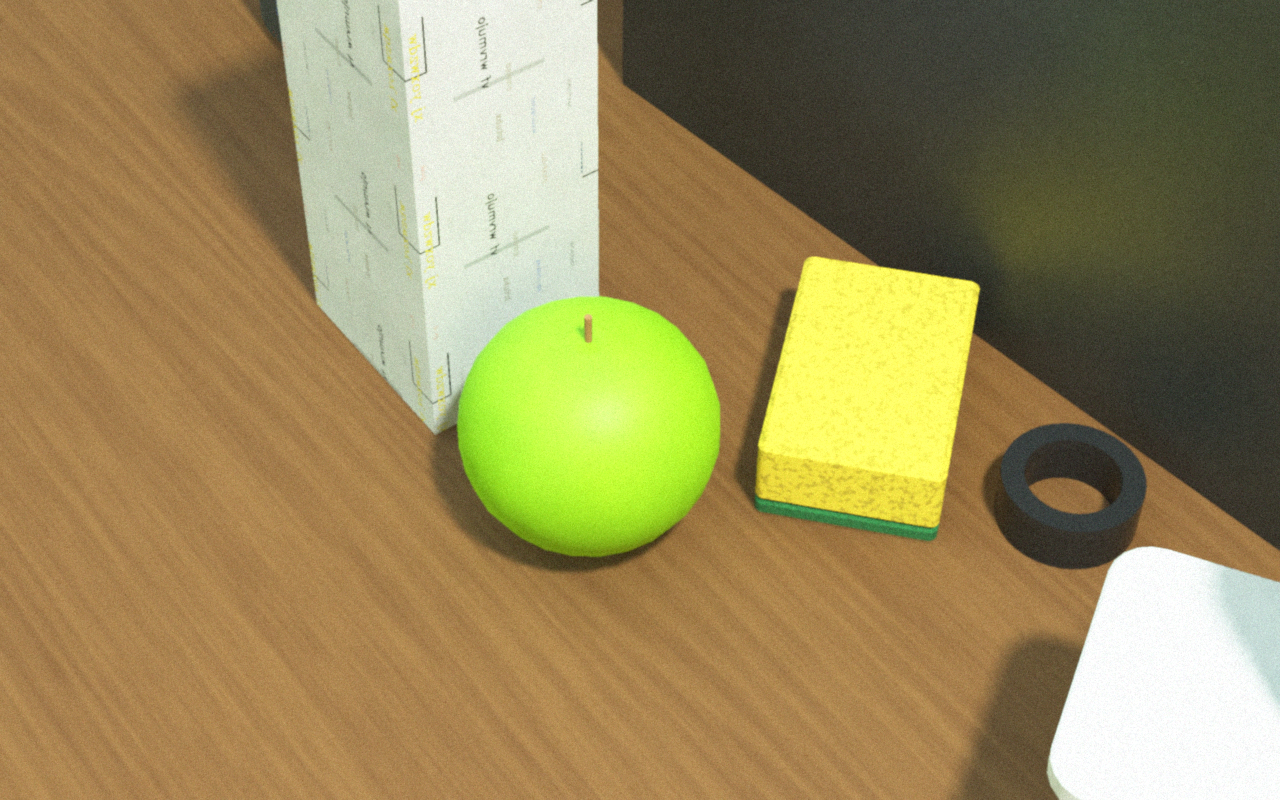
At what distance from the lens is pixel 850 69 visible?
2.579 ft

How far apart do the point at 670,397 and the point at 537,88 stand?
104 millimetres

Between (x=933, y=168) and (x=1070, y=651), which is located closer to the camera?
(x=1070, y=651)

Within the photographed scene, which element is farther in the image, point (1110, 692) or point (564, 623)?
point (564, 623)

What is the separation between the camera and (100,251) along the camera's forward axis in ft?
2.733

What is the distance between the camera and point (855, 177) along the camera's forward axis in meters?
0.815

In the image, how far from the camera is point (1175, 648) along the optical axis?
0.602 meters

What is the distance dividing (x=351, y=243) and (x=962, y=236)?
0.211m

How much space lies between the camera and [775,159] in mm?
848

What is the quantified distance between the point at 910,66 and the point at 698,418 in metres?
0.152

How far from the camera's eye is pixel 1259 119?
0.653 m

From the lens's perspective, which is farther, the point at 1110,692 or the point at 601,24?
the point at 601,24

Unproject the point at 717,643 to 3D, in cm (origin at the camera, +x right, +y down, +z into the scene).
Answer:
(2.4, 7.7, 71.2)

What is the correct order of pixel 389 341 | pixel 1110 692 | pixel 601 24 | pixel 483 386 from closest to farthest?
pixel 1110 692 < pixel 483 386 < pixel 389 341 < pixel 601 24

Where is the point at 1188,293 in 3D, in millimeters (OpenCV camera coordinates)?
(173, -34, 712)

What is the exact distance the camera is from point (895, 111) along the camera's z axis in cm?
77.9

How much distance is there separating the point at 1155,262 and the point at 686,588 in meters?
0.182

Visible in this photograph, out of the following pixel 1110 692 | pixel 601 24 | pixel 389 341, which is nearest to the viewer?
pixel 1110 692

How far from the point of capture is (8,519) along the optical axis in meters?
0.745

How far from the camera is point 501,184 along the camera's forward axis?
0.713m

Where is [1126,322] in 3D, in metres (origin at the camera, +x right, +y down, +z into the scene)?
(0.160, -0.025, 0.742)

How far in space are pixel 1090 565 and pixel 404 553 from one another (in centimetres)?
22.3

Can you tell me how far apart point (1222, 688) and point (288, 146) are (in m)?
0.439
